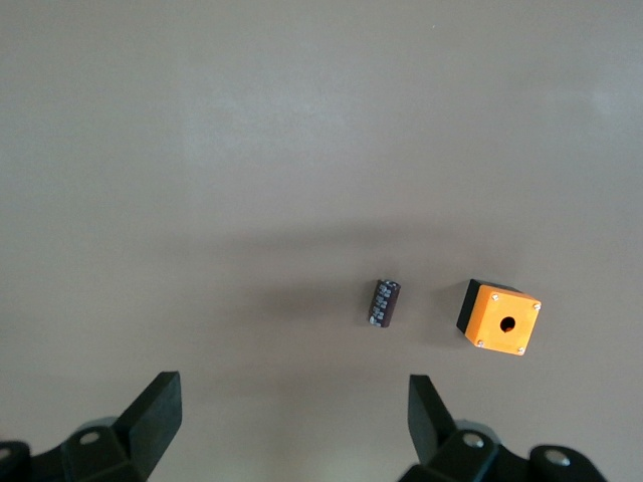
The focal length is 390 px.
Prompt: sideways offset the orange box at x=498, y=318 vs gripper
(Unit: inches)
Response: Maybe 9.7 inches to the right.

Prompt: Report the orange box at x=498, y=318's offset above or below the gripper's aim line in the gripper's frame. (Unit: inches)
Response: You'd move 3.2 inches down.

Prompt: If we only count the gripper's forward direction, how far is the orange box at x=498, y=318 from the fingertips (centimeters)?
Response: Around 33.9 centimeters forward.

